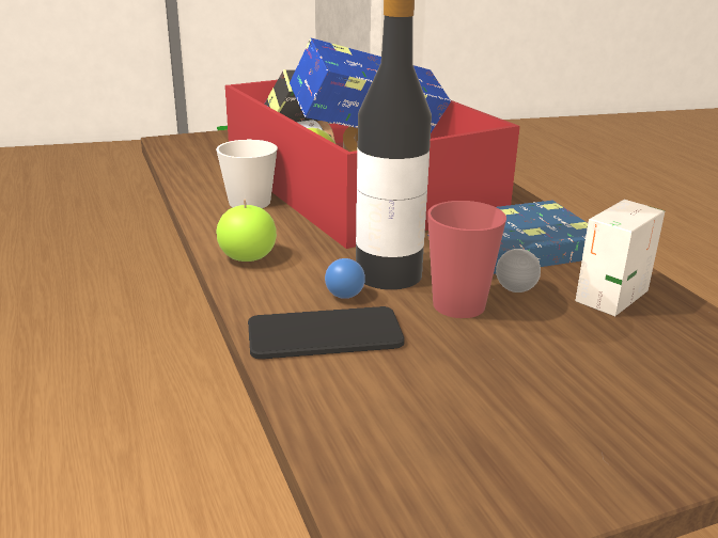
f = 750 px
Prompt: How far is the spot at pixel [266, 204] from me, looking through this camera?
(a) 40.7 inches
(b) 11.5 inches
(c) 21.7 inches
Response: a

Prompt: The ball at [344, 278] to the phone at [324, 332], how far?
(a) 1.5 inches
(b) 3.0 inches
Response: b

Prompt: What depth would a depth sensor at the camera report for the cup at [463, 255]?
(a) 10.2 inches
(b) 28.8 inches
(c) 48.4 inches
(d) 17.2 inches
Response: b

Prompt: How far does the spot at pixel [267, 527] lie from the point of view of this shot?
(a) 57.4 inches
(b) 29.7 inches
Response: a

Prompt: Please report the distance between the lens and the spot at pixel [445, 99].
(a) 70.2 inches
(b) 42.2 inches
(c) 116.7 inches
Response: b

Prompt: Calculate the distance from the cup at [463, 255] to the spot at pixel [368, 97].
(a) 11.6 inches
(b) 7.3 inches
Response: b

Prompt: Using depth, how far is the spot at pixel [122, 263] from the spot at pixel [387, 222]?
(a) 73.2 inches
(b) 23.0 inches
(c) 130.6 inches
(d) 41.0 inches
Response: a

